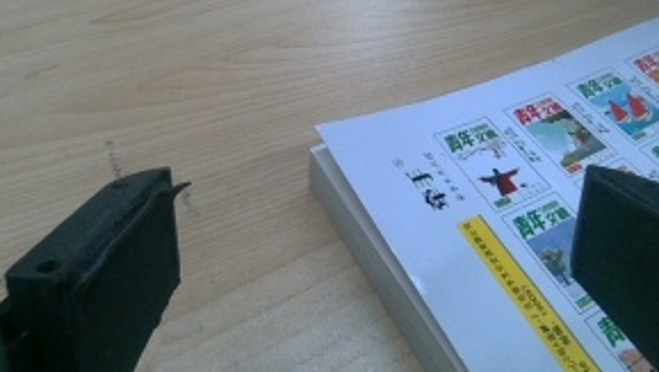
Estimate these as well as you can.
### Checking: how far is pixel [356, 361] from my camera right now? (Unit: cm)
14.8 centimeters or so.

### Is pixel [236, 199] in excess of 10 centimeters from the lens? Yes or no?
Yes.

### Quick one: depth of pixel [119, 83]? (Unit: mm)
211 millimeters or so.

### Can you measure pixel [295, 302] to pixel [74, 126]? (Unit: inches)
Roughly 4.6 inches in a straight line.

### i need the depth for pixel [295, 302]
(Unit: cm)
Depth: 15.8 centimeters.

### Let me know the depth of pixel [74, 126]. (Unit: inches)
The depth is 7.7 inches.

